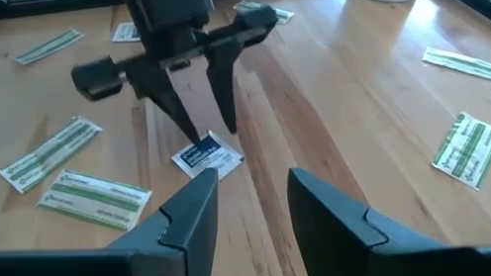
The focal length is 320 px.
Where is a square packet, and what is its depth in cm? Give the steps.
Location: (206, 156)
Edge pixels: (189, 176), (224, 142)
Size in pixels = √((224 − 189)² + (176 − 142)²) = 49 px
Real size ≈ 4.8 cm
Depth = focal length × real size / size in pixels = 320 × 4.8 / 49 = 31.3 cm
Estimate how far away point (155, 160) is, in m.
0.298
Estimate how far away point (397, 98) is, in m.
0.349
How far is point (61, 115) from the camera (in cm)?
34.2
